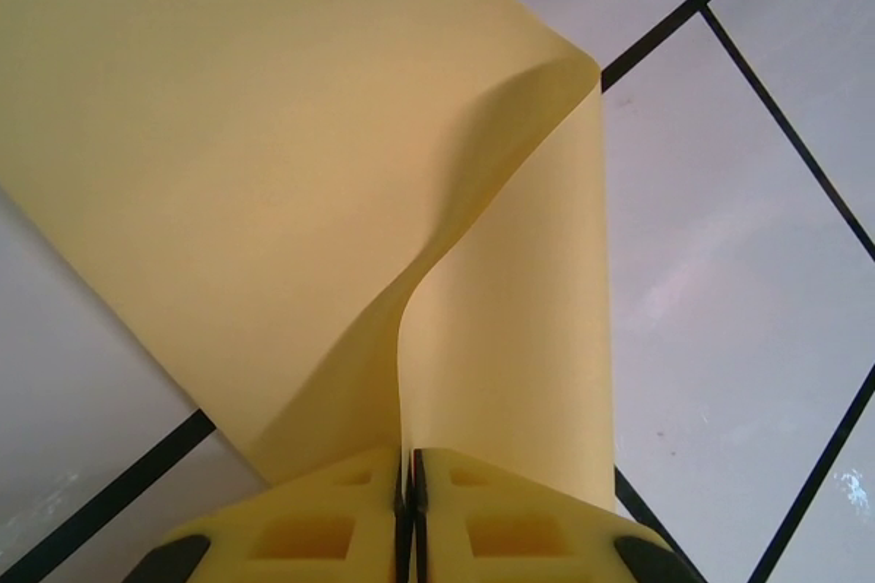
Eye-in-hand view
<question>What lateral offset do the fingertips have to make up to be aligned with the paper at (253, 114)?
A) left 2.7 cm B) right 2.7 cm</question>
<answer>A)</answer>
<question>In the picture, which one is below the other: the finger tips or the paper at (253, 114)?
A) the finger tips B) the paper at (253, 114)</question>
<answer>A)</answer>
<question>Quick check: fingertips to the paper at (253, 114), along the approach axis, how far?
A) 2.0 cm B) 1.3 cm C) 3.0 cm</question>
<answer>C)</answer>
